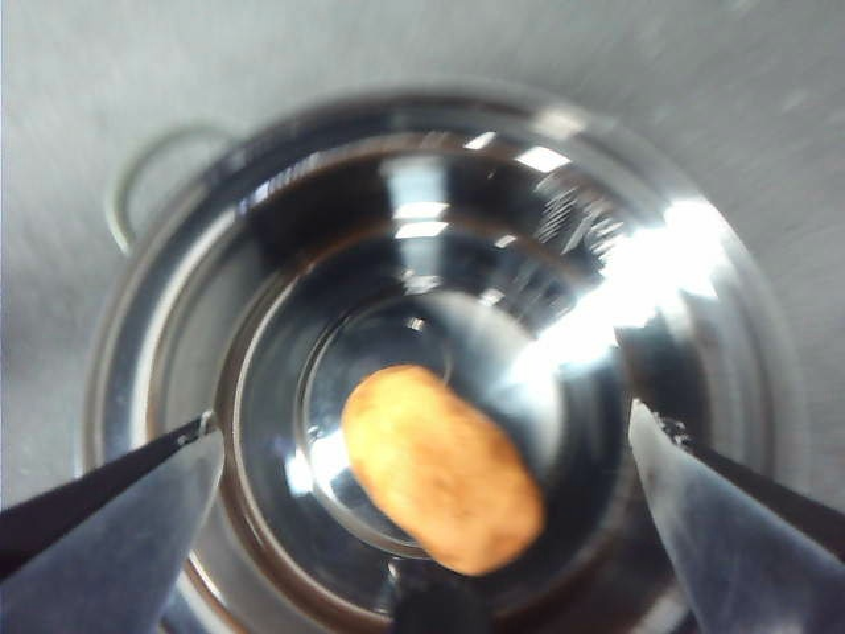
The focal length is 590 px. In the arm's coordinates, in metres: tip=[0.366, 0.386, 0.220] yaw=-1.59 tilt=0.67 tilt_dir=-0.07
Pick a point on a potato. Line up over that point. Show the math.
Potato: at (432, 461)
Going straight down, the gripper lands at: (419, 457)
Gap right in the image ≈ 0.005 m
Gap up in the image ≈ -0.002 m
Image right, in the arm's axes = (cos(yaw), sin(yaw)) = (cos(-1.59), sin(-1.59)) = (-0.019, -1.000)
Image up, in the arm's axes = (-sin(yaw), cos(yaw)) = (1.000, -0.019)
Move = gap right × image right + gap up × image up = 0.005 × (-0.019, -1.000) + (-0.002) × (1.000, -0.019) = (-0.002, -0.005) m
Target = tip + move = (0.366, 0.386) + (-0.002, -0.005) = (0.364, 0.381) m
Distance to move = √((-0.002)² + (-0.005)²) = 0.005 m
Lined up before the move (within 0.02 m)? 0.005 < 0.02, so yes
